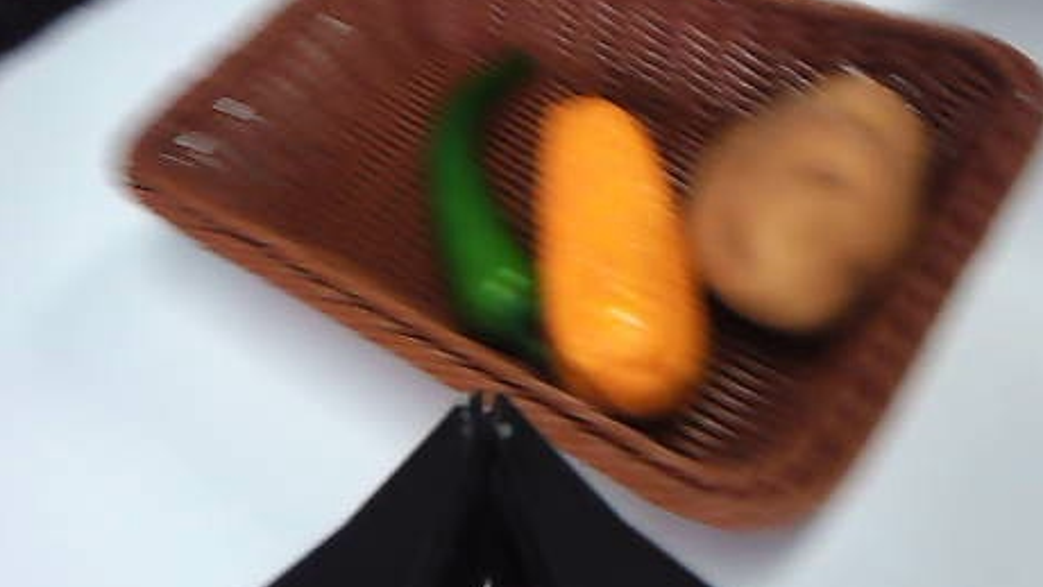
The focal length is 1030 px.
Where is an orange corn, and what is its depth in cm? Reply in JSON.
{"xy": [626, 318], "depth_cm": 31.7}
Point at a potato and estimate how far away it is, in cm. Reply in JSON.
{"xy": [808, 193], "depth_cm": 31.7}
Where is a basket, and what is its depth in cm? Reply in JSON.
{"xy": [282, 159], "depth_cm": 45.7}
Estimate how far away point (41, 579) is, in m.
0.363
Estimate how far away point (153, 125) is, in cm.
40.9
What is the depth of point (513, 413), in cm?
12.3
